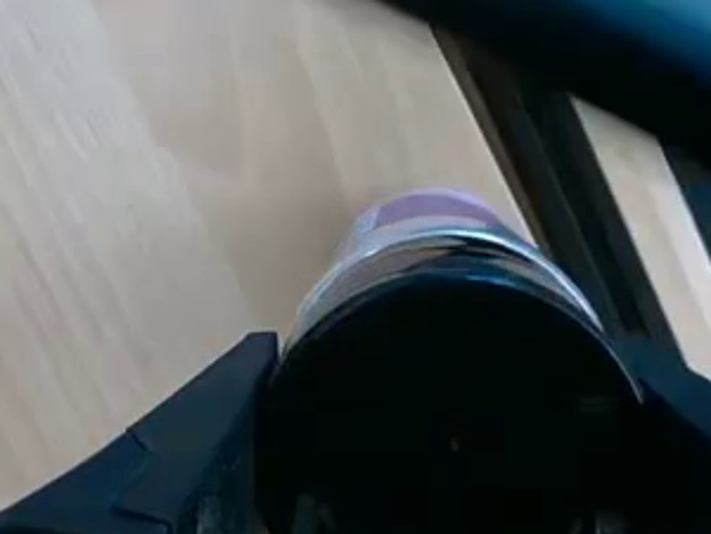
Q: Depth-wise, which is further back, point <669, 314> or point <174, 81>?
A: point <669, 314>
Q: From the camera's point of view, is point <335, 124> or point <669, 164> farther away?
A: point <669, 164>
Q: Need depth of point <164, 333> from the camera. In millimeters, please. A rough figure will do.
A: ~195mm
